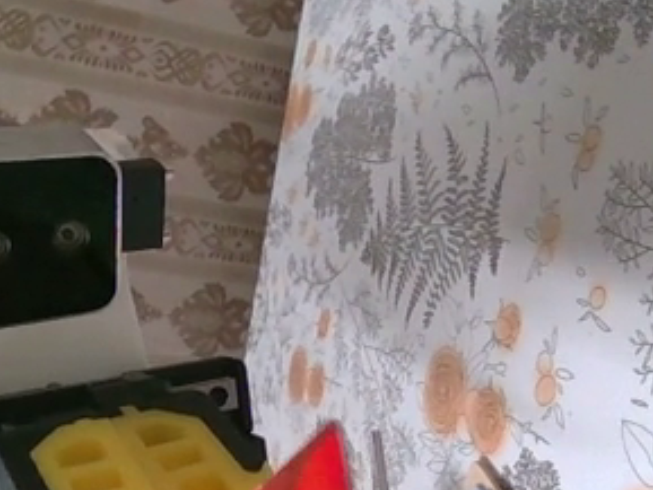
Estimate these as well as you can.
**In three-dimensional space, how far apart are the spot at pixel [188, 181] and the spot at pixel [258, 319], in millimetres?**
Roughly 143 millimetres.

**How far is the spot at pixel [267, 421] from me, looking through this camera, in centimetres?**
Roughly 64.2 centimetres.

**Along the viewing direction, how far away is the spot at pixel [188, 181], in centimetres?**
Roughly 76.9 centimetres.

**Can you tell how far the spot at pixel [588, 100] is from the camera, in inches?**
Roughly 12.6 inches.

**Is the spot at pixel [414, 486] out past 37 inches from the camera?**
No.

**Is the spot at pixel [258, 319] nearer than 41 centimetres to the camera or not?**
No.

